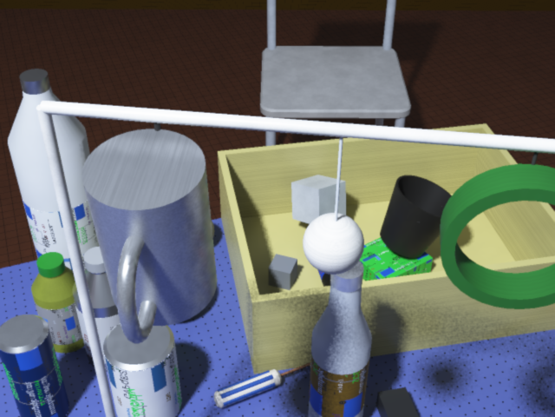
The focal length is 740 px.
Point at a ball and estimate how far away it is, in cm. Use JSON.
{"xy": [333, 243], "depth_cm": 46.2}
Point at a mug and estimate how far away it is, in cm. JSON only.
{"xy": [153, 227], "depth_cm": 40.6}
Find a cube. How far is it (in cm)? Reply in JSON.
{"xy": [316, 197], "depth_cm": 101.5}
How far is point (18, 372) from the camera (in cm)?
75.5
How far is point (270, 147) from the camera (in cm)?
104.8
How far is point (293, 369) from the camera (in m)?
0.872
